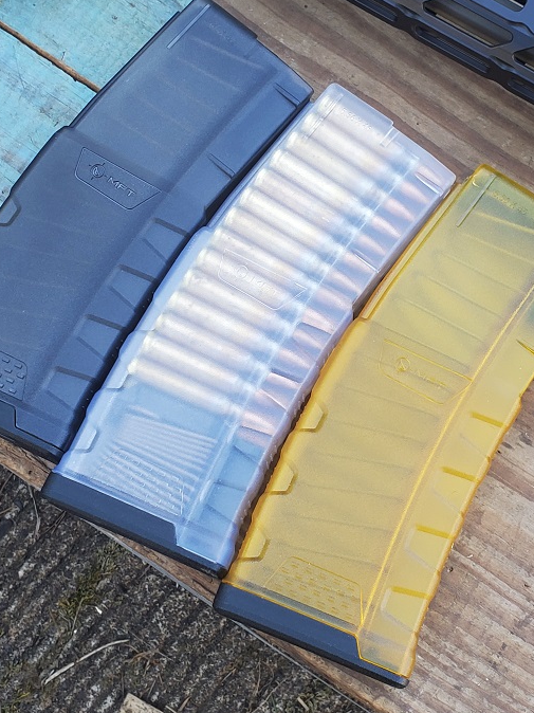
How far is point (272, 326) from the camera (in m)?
0.26
